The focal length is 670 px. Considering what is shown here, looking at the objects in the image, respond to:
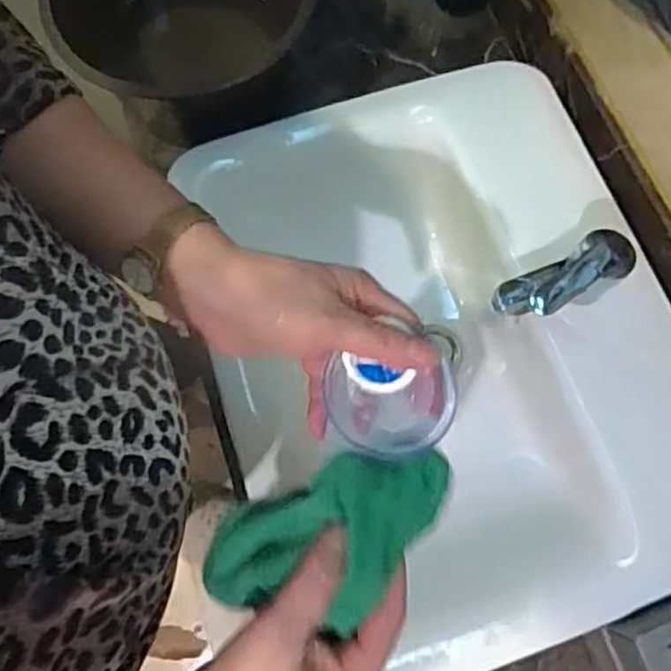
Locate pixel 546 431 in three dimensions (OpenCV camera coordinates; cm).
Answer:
(22.0, 9.6, 73.1)

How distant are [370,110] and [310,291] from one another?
437mm

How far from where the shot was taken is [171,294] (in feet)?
1.172

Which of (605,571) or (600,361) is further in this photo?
(600,361)

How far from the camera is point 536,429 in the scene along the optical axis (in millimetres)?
737

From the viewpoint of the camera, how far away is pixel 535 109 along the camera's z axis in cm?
70.5

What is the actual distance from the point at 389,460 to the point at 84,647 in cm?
16.9

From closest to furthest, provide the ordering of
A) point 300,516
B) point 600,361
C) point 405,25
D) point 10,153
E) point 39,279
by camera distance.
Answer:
point 39,279, point 10,153, point 300,516, point 600,361, point 405,25

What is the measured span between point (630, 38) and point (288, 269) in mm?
503

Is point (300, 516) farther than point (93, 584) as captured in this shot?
Yes

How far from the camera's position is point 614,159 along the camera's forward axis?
74.3cm

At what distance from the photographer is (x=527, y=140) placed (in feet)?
2.329

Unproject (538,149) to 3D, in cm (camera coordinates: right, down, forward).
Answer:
(21.9, -20.2, 70.9)

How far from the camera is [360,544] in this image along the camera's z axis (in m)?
0.377

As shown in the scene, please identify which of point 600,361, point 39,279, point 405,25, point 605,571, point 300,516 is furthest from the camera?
point 405,25

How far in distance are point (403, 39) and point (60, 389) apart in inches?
29.61

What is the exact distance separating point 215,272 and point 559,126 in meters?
0.509

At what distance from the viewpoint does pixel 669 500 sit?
66.5cm

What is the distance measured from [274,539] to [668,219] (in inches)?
20.88

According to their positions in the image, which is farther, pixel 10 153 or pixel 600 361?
pixel 600 361

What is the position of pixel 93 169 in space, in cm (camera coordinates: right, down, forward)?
(-13.0, -9.0, 34.8)

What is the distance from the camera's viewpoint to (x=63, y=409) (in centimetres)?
28.0

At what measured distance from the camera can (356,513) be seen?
0.382m
